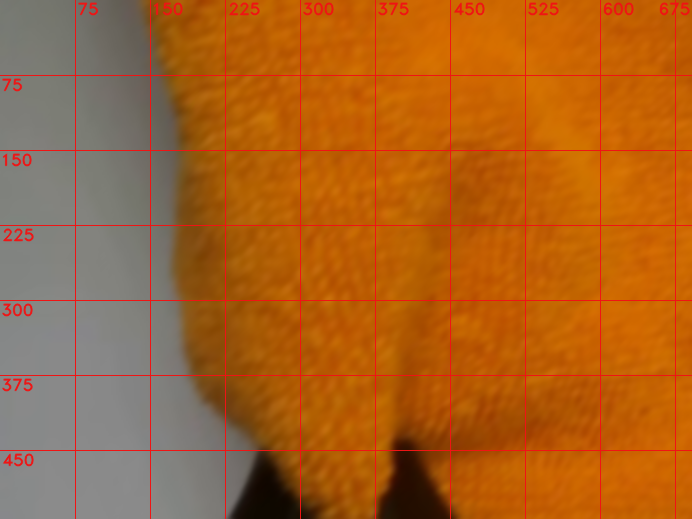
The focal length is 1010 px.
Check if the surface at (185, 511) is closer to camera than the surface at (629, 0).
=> no
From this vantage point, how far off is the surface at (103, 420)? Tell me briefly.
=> It's about 0.150 m away.
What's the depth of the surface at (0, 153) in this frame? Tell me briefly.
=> About 0.140 m.
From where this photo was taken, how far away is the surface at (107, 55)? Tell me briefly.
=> The camera is 0.136 m from the surface at (107, 55).
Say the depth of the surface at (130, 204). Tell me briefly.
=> About 0.141 m from the camera.
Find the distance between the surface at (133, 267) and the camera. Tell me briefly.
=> About 0.143 m.
